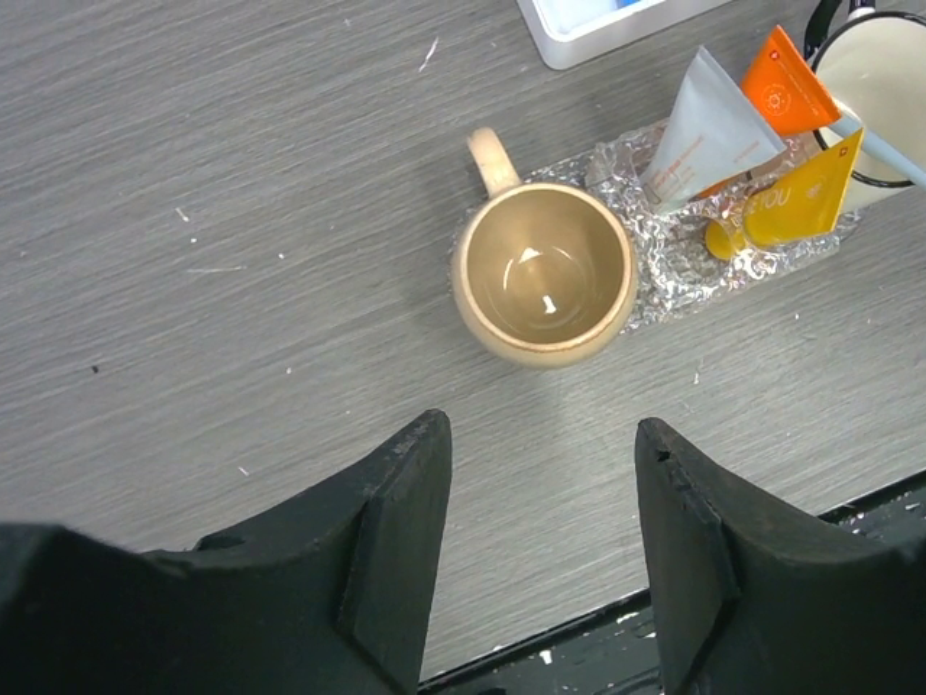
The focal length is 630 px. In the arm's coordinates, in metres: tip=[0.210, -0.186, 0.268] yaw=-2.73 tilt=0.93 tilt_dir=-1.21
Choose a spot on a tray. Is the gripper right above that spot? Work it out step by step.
Tray: at (656, 287)
Spot straight below the gripper: (521, 400)
Error right in the picture: about 0.069 m
Error up in the picture: about 0.060 m
Picture right, in the arm's axes = (cos(yaw), sin(yaw)) = (cos(-2.73), sin(-2.73)) = (-0.916, -0.400)
Picture up, in the arm's axes = (-sin(yaw), cos(yaw)) = (0.400, -0.916)
Move = error right * picture right + error up * picture up = 0.069 * (-0.916, -0.400) + 0.060 * (0.400, -0.916) = (-0.039, -0.083) m
Target = tip + move = (0.210, -0.186) + (-0.039, -0.083) = (0.171, -0.269) m
Distance to move = sqrt((-0.039)^2 + (-0.083)^2) = 0.092 m
Lined up (within 0.02 m)? 0.092 >= 0.02, so no
